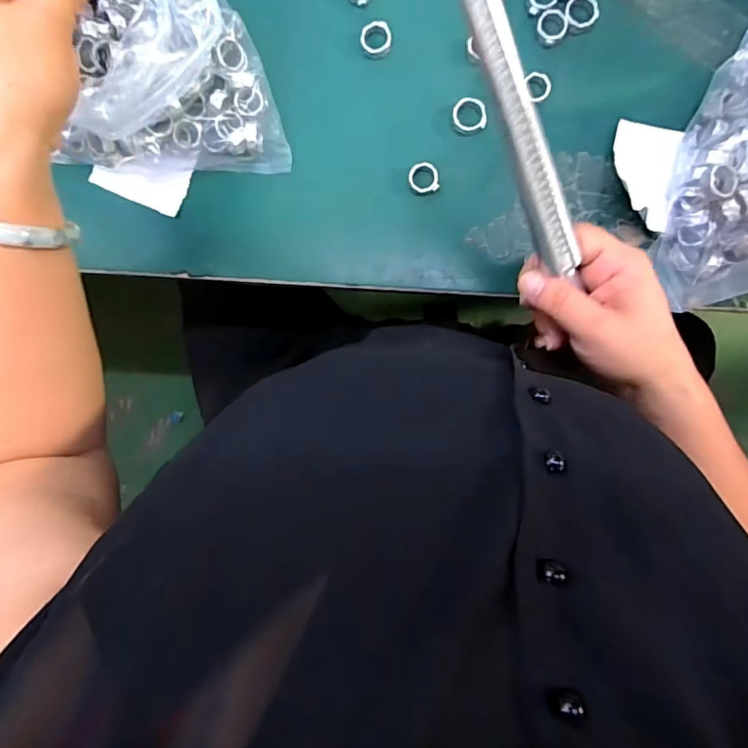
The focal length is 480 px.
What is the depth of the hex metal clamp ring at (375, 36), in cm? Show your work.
Endpoints: (375, 20), (375, 58)
Real size ~ 2.7 cm
Apparent size = 58 - 20 = 38 px
Depth = focal length * real size / apparent size = 480 * 2.7 / 38 = 34.1 cm
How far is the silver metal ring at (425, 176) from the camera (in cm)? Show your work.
Endpoints: (423, 161), (423, 195)
Real size ~ 2.5 cm
Apparent size = 195 - 161 = 34 px
Depth = focal length * real size / apparent size = 480 * 2.5 / 34 = 35.3 cm
